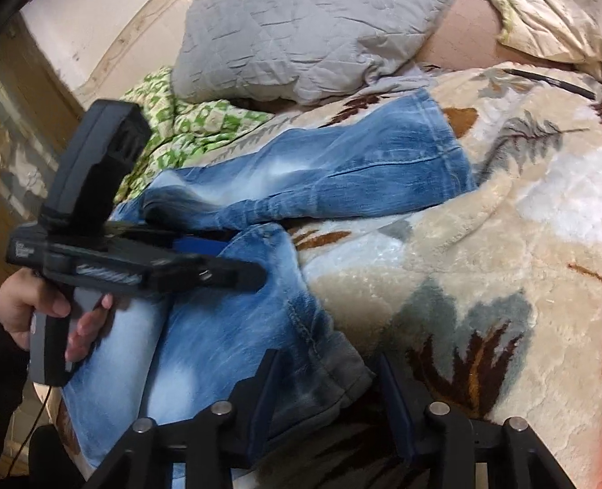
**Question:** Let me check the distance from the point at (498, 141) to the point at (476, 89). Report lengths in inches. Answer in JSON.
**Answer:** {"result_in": 6.6}

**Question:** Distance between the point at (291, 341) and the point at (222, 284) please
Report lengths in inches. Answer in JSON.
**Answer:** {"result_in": 2.4}

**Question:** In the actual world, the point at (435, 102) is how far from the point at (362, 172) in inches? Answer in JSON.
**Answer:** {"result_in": 4.6}

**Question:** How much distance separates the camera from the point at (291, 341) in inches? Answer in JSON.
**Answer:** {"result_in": 4.8}

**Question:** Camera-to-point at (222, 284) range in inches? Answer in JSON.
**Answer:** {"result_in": 6.2}

